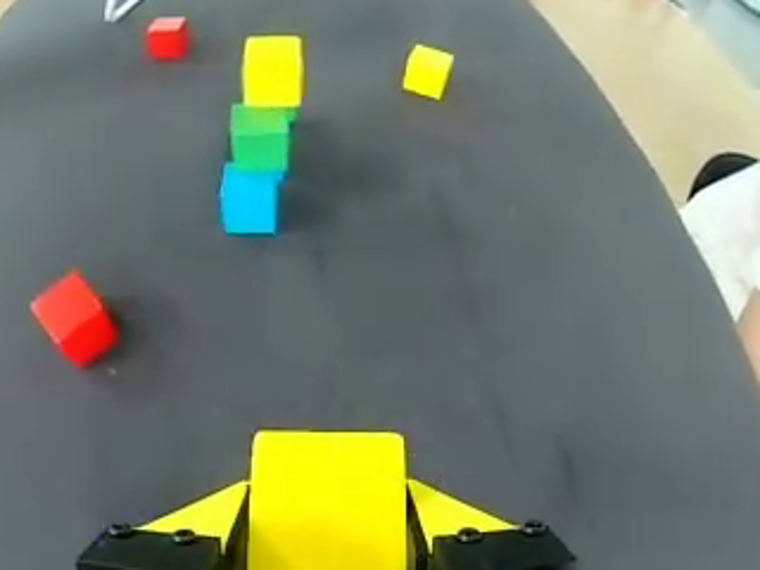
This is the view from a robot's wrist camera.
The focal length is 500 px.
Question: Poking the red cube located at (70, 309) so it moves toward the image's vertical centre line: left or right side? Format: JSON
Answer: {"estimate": "left"}

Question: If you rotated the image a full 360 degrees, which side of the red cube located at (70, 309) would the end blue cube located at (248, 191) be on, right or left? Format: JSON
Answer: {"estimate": "right"}

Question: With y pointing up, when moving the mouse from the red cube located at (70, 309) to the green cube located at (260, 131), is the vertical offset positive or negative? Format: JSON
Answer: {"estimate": "positive"}

